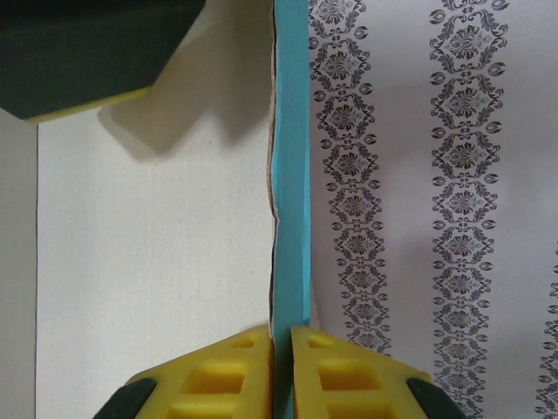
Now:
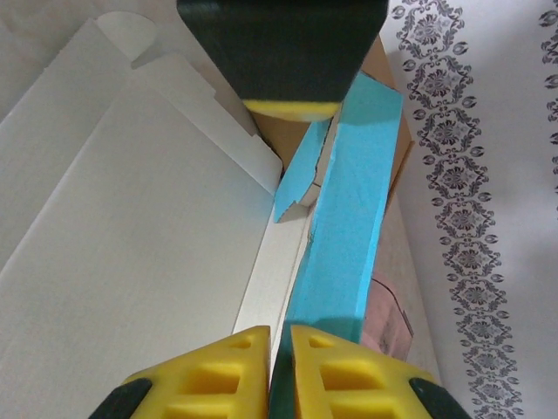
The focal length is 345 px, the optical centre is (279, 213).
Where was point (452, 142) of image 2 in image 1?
[348, 128]
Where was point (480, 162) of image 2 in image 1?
[372, 150]
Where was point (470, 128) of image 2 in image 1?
[365, 115]
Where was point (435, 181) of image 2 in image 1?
[331, 165]
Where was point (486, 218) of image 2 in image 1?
[374, 205]
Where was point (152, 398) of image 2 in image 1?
on the gripper
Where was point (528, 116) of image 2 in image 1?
[415, 109]
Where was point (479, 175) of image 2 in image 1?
[370, 162]
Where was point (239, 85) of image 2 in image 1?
moved
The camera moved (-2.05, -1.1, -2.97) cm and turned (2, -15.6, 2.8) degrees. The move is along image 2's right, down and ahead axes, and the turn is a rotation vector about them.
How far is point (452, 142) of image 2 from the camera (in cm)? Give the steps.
Match in image 1: (348, 128)
Lens distortion: small
With the camera's turn undone = (348, 128) rotated by (-2, 15.6, -2.8) degrees = (448, 127)
Parallax in y = 127 - 142 = -15 px
Pixels from centre = 127 - 213 = -86 px
Depth = (focal length * move down - pixels from centre * move ahead) / parallax = (345 * (-1.1) - (-86) * (-2.97)) / (-15) = (-379.5 - 255.42) / (-15) = -634.92 / (-15) = 42.3 cm
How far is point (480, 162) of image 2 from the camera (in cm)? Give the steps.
Match in image 1: (372, 150)
Lens distortion: small
With the camera's turn undone = (372, 150) rotated by (-2, 15.6, -2.8) degrees = (479, 148)
Parallax in y = 148 - 162 = -14 px
Pixels from centre = 148 - 213 = -65 px
Depth = (focal length * move down - pixels from centre * move ahead) / parallax = (345 * (-1.1) - (-65) * (-2.97)) / (-14) = (-379.5 - 193.05) / (-14) = -572.55 / (-14) = 40.9 cm
